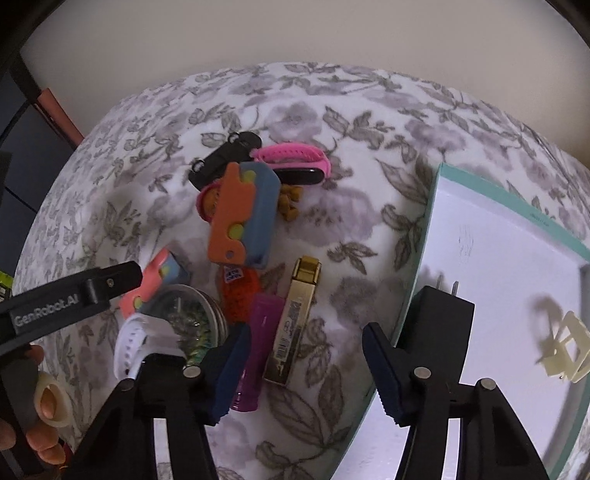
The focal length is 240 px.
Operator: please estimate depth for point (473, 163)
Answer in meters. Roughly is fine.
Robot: 0.18 meters.
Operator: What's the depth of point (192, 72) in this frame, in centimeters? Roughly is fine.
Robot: 42 centimeters.
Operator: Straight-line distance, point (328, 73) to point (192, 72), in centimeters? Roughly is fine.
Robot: 34 centimeters.
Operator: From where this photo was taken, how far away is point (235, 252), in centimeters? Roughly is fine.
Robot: 13 centimeters.
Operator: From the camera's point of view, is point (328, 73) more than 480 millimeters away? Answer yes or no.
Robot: No.
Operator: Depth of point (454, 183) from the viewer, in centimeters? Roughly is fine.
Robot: 16 centimeters.
